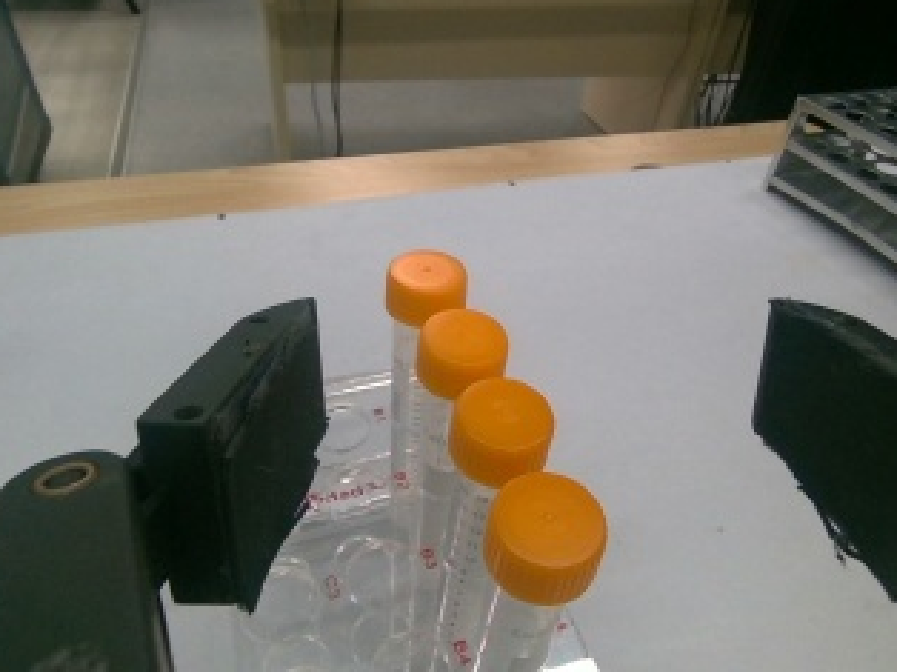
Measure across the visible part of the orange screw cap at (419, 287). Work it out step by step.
True span: about 1.9 cm
Edges: (387, 287), (464, 287)
Span in pixels = 464 - 387 = 77 px
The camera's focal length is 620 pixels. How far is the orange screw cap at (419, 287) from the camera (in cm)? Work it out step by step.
Depth = focal length * true span / span in pixels = 620 * 1.9 / 77 = 15.3 cm
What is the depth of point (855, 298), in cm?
38.3
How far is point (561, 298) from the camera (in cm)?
35.5
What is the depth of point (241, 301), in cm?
32.6
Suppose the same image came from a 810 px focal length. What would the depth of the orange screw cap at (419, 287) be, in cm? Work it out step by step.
Depth = focal length * true span / span in pixels = 810 * 1.9 / 77 = 20.0 cm
